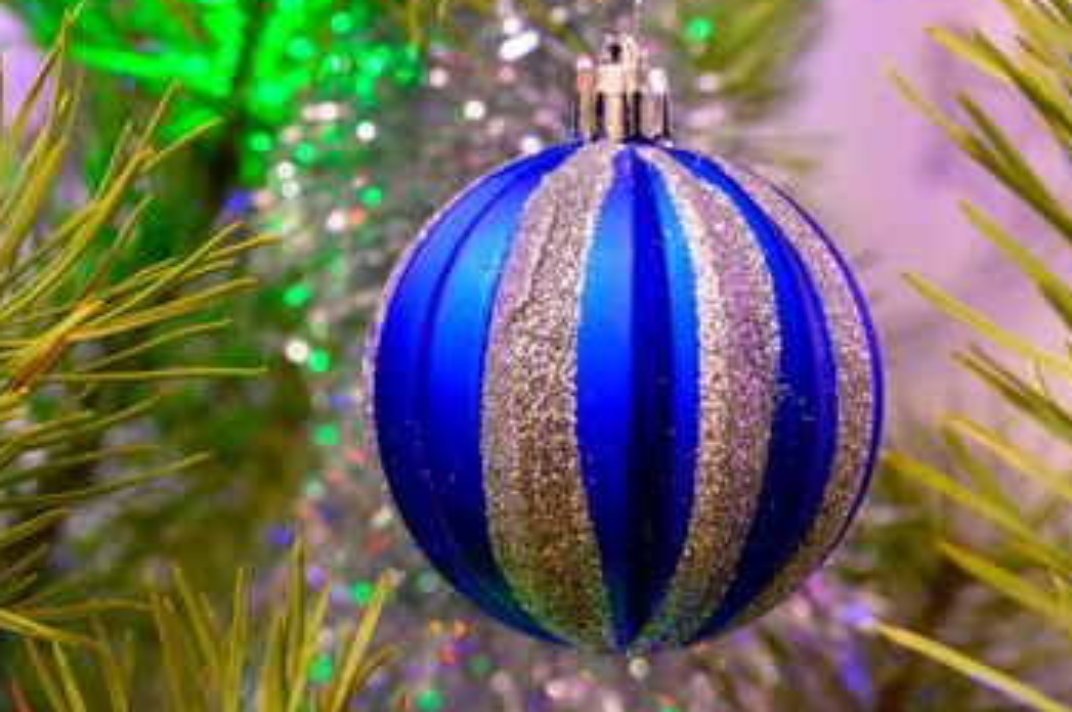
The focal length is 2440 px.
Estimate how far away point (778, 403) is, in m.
0.28
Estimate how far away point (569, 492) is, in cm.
28.2
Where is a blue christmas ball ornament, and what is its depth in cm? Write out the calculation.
Position in the image: (625, 388)
Endpoints: (612, 44), (649, 652)
Apparent size = √((649 - 612)² + (652 - 44)²) = 609 px
Physical size ≈ 7.1 cm
Depth = focal length · physical size / apparent size = 2440 · 7.1 / 609 = 28.4 cm
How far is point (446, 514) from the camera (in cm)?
29.0
